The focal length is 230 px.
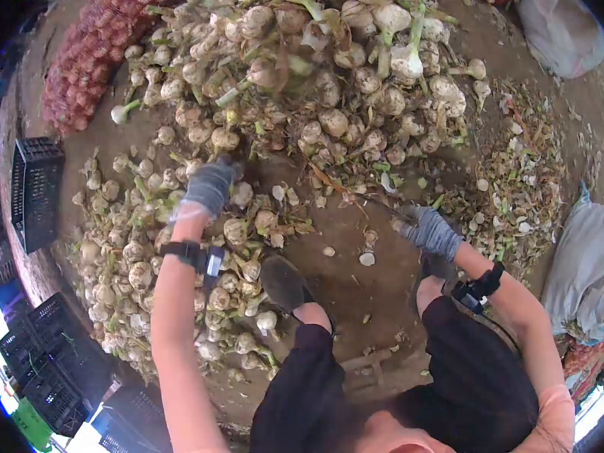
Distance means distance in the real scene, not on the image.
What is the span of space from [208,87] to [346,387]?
2.803 feet

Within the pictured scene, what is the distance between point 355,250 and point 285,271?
16.0cm

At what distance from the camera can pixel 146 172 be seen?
484 millimetres

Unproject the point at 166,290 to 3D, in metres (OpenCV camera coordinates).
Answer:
(-0.185, 0.086, 0.267)

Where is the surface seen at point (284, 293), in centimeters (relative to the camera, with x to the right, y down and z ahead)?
(-3.8, 14.6, 49.2)

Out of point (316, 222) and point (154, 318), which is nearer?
point (154, 318)

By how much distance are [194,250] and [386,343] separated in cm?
54.3

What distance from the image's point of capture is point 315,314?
476 millimetres

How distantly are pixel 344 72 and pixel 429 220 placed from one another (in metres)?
0.277

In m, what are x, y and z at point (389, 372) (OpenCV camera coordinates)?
(0.259, 0.440, 0.559)

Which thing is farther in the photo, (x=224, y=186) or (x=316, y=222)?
(x=316, y=222)

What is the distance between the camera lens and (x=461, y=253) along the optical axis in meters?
0.306

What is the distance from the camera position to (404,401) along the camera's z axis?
0.391 metres

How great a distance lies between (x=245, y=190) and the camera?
0.472 m

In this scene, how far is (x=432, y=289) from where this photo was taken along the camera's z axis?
0.410 meters

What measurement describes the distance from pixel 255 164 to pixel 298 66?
0.249 meters

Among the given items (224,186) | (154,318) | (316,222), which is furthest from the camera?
(316,222)

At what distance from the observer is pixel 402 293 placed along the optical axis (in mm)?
514

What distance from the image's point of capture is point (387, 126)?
399 millimetres

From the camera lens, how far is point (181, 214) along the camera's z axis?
1.088 ft

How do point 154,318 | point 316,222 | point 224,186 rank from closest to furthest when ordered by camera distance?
1. point 154,318
2. point 224,186
3. point 316,222

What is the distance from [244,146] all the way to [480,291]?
1.751 ft
